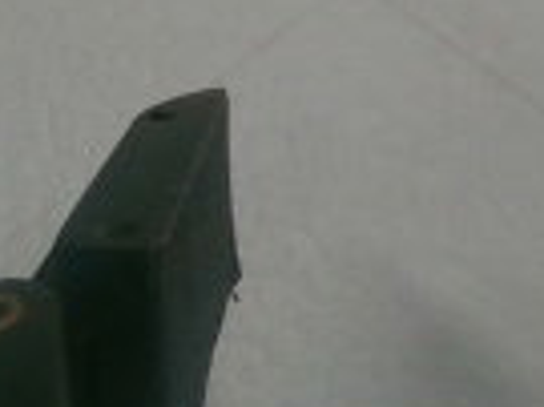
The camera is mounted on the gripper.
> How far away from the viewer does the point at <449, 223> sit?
6 inches
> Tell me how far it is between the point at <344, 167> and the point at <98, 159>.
2 inches
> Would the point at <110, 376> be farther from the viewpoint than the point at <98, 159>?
Nope
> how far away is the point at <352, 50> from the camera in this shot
7 inches
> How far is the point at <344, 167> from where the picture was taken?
6 inches
